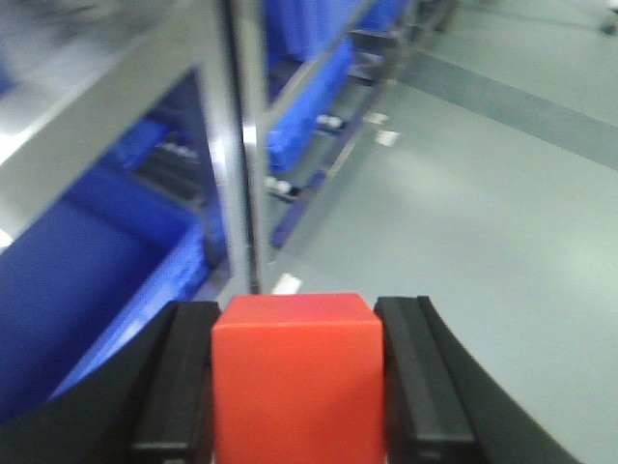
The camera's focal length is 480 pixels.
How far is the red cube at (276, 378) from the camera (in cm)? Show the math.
Real span ≈ 3.5 cm
Edges: (213, 379), (384, 378)
Span in pixels = √((384 − 213)² + (379 − 378)²) = 171 px
Depth = focal length × real span ÷ span in pixels = 480 × 3.5 ÷ 171 = 9.8 cm
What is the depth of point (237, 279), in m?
0.896
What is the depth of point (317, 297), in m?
0.119
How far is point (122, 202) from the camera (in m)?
0.777
